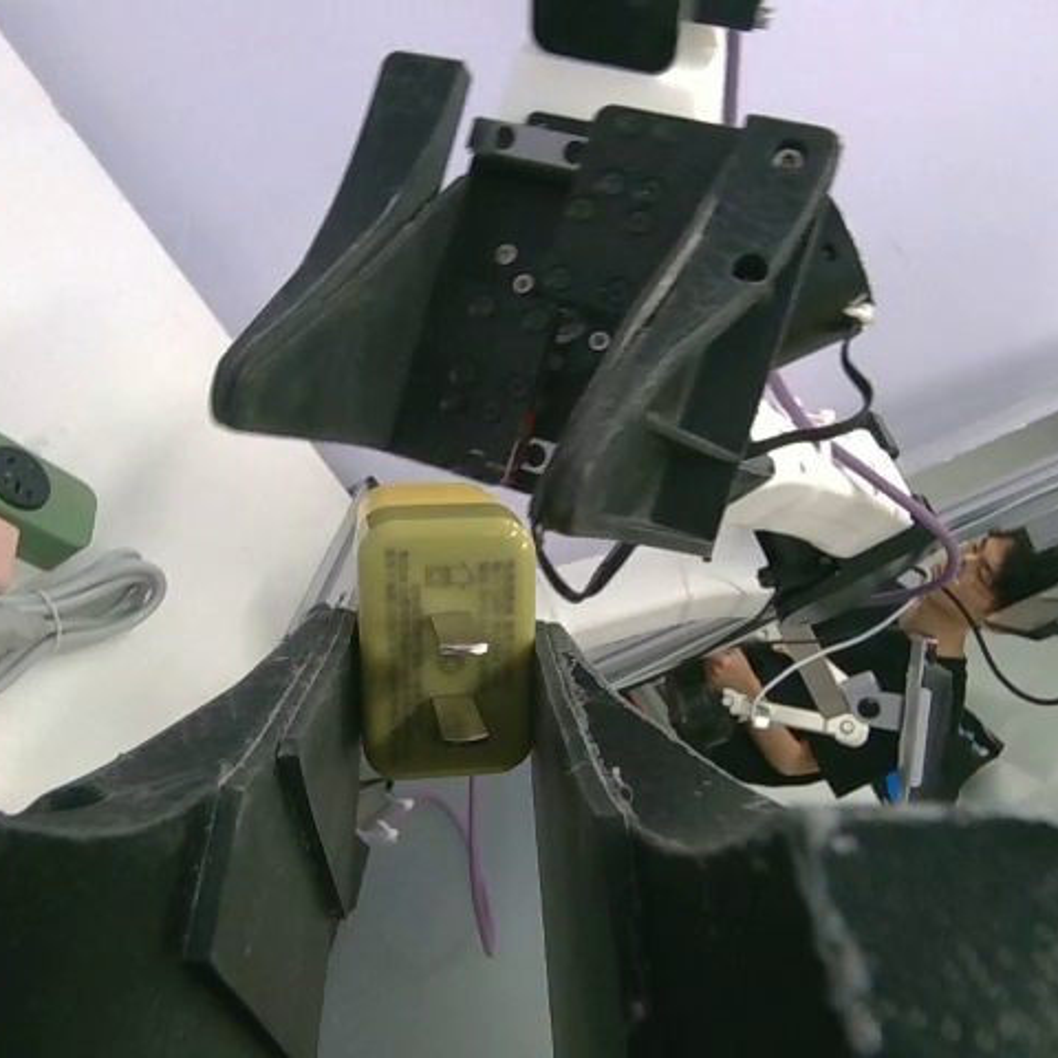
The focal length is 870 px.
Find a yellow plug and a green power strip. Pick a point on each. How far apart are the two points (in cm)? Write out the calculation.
Yellow plug: pixel (446, 664), depth: about 12.7 cm
Green power strip: pixel (71, 514), depth: about 45.8 cm
Difference across the image: about 21.3 cm
Depth difference = 45.8 - 12.7 = 33.1 cm
Total distance = sqrt(difference across the image^2 + depth difference^2) = sqrt(21.3^2 + 33.1^2) = 39.4 cm
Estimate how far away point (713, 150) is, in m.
0.20
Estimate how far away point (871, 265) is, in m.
0.76
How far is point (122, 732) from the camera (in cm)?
45.9
